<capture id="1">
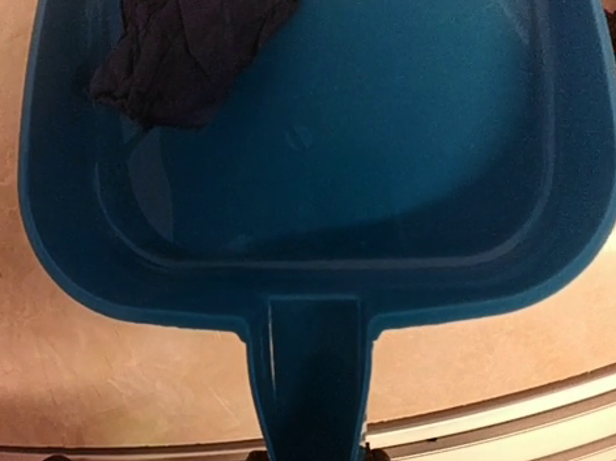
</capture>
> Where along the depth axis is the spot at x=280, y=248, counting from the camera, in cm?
9.5cm.
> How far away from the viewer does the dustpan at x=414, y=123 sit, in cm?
9.3cm.
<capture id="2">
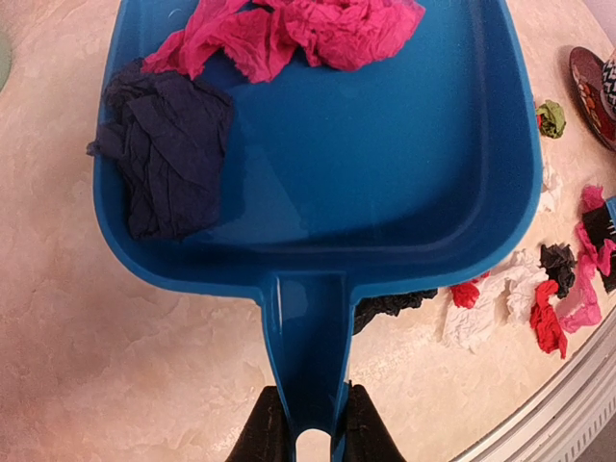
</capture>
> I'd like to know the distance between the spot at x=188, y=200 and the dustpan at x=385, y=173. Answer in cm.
5.2cm.
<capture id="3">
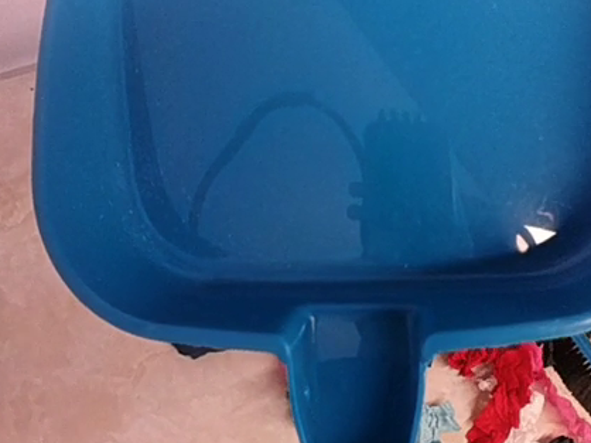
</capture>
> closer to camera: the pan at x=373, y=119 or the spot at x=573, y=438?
The pan at x=373, y=119.
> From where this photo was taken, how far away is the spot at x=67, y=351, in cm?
33.1cm.
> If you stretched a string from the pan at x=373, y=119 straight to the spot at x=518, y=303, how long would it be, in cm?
4.2cm.
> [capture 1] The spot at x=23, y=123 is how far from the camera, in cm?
8.2cm.
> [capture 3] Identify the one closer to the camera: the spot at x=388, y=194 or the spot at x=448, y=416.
The spot at x=388, y=194.
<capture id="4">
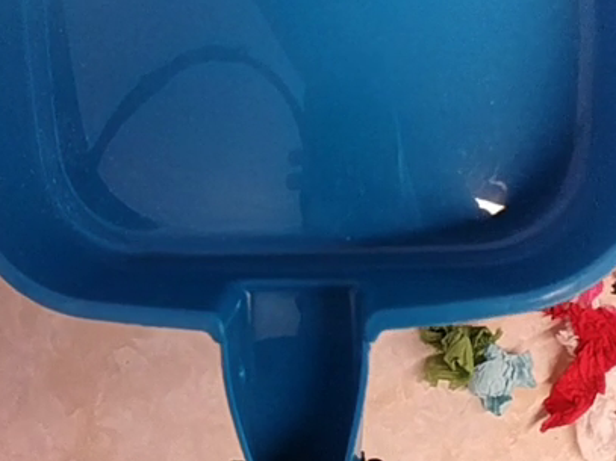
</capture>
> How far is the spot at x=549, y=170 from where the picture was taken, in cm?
8.5cm.
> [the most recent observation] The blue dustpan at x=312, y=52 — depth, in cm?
8.8cm.
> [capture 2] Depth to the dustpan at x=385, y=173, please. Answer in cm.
9.0cm.
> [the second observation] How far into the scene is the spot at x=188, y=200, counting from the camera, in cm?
7.8cm.
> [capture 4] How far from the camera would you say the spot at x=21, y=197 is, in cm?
7.9cm.
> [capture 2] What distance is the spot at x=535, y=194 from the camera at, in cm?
6.5cm.
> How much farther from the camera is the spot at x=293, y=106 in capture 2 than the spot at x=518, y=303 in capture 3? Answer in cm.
2.1cm.
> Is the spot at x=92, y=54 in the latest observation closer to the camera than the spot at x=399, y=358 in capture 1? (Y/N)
Y.
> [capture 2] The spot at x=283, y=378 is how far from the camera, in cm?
7.7cm.
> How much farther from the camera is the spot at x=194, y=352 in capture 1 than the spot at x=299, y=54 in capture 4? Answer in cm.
12.4cm.
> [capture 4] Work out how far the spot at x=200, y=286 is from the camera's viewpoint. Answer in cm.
7.5cm.
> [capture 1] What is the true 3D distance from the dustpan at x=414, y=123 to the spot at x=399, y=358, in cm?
13.3cm.
